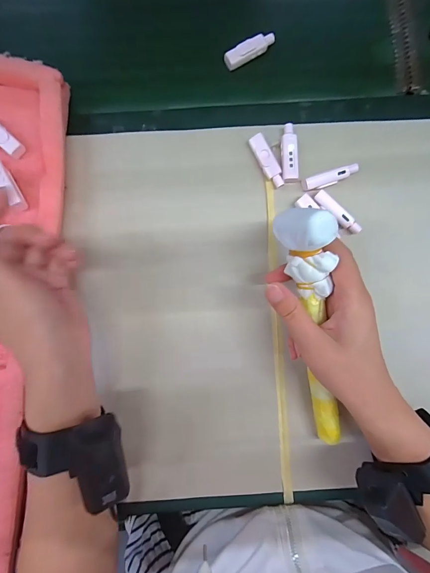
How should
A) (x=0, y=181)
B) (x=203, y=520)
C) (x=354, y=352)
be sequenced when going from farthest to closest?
(x=203, y=520) > (x=0, y=181) > (x=354, y=352)

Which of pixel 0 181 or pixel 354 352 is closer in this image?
pixel 354 352

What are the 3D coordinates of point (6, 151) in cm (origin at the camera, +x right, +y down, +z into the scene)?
(-20.0, -12.9, 29.4)

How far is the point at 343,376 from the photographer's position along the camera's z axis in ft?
0.758

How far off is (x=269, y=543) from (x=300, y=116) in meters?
0.414

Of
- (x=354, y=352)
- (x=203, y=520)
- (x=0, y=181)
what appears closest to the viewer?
(x=354, y=352)

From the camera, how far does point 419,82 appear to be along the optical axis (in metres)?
0.336

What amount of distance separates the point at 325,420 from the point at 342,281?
0.134m

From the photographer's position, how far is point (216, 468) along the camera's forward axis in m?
0.312

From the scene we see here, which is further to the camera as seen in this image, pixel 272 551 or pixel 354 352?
pixel 272 551

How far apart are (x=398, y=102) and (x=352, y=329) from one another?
27.3 cm

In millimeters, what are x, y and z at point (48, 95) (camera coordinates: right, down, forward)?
(-159, -182, 292)

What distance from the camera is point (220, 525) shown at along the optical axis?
12.12 inches

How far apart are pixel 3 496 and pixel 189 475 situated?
16.5cm

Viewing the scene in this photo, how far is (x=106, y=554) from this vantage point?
25.8 cm

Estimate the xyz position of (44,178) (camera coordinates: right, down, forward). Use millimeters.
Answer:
(-160, -101, 287)

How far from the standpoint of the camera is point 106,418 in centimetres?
21.9

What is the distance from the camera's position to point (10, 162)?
0.303m

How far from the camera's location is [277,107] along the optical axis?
0.329m

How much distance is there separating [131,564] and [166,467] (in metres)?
0.170

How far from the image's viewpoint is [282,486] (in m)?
0.300

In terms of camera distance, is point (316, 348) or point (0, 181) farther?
point (0, 181)

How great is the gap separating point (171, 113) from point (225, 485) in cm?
39.5
